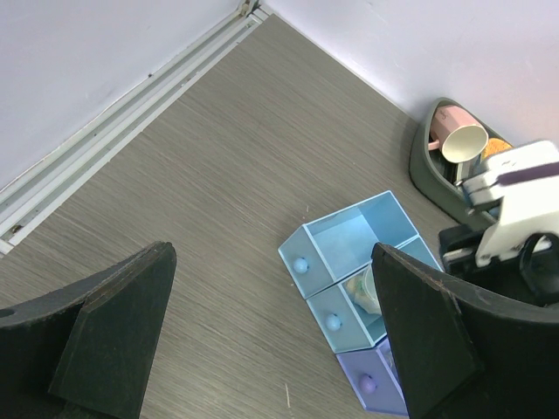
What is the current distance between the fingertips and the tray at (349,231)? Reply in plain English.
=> Straight-line range from the fingertips to the tray at (349,231): 371 millimeters.
